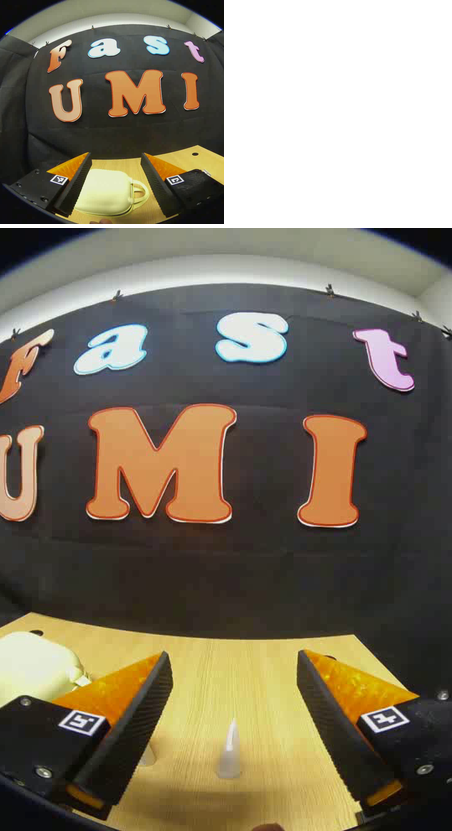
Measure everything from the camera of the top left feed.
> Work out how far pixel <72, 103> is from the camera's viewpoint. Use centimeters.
63.6 cm
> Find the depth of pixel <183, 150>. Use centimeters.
57.3 cm
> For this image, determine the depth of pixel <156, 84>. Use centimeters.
56.5 cm
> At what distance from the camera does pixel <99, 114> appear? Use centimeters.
63.2 cm
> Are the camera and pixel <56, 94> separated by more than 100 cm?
No
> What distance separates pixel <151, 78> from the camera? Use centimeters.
56.4 cm
